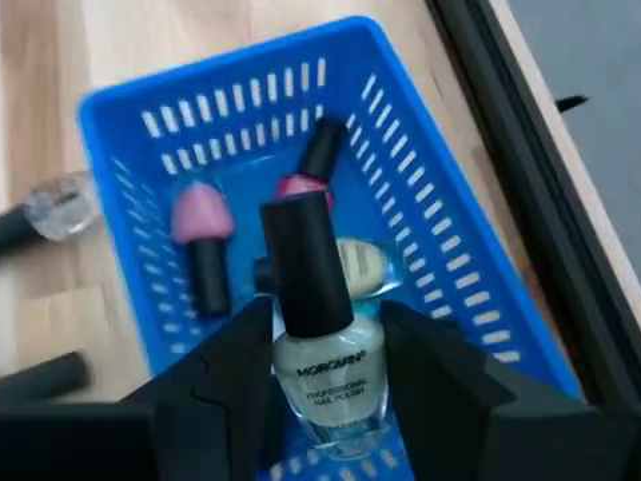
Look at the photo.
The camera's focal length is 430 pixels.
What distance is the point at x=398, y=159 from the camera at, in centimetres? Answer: 17.2 centimetres.
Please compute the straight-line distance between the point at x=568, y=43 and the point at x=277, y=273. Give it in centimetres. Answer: 160.9 centimetres.
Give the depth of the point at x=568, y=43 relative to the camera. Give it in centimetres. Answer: 137.6 centimetres.
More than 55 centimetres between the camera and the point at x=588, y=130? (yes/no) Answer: Yes.
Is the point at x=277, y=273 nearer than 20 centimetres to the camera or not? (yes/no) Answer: Yes.
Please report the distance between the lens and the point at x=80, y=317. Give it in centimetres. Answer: 17.8 centimetres.
